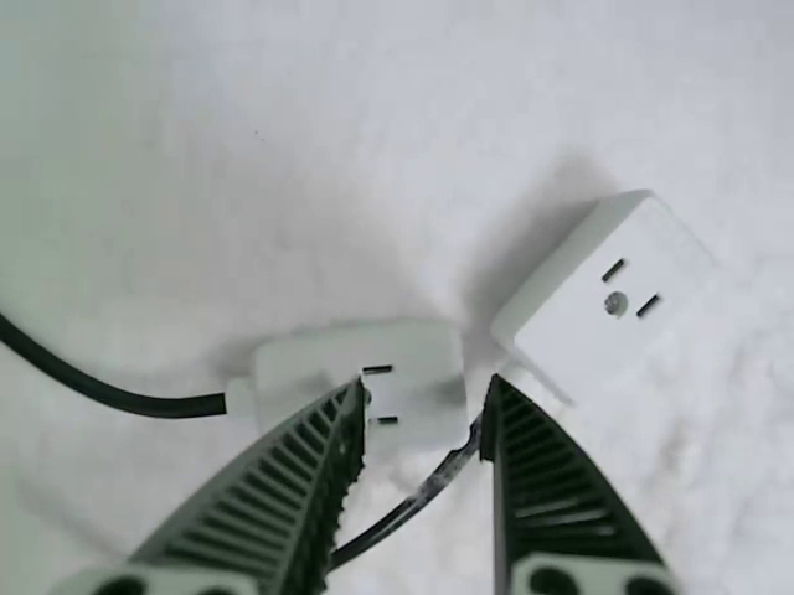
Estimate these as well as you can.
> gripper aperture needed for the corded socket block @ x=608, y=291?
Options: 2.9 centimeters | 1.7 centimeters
2.9 centimeters
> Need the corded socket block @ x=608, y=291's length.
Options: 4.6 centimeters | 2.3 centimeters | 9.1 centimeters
4.6 centimeters
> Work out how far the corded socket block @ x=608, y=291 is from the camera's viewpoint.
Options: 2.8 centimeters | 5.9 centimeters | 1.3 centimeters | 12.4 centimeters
12.4 centimeters
